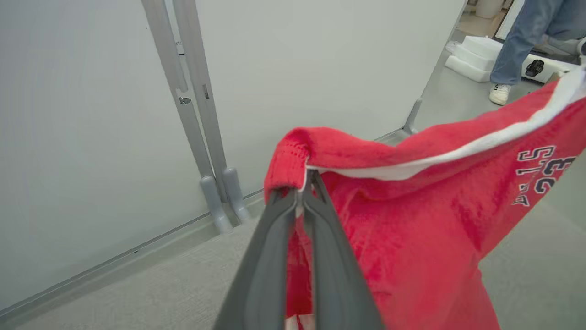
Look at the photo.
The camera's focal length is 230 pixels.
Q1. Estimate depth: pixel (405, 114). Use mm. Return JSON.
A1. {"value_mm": 1067}

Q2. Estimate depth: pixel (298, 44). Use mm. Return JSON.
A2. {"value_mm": 534}

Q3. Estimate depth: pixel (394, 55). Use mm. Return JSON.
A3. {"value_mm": 754}

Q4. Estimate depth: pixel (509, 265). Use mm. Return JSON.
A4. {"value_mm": 350}

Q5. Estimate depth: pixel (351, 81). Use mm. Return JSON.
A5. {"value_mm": 715}

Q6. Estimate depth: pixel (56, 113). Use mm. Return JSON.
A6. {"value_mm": 357}

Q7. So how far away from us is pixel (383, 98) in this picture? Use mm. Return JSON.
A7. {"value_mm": 878}

